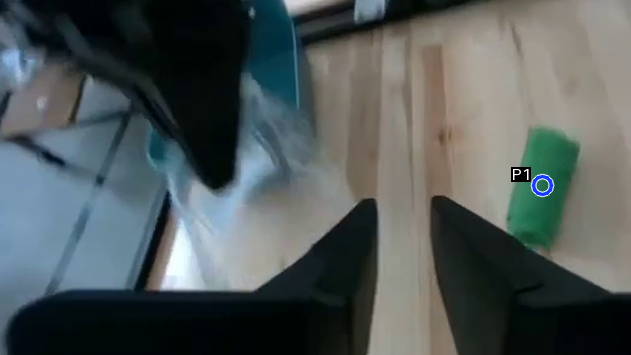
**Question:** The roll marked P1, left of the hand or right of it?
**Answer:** right

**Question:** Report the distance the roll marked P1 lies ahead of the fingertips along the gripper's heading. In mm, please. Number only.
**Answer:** 239

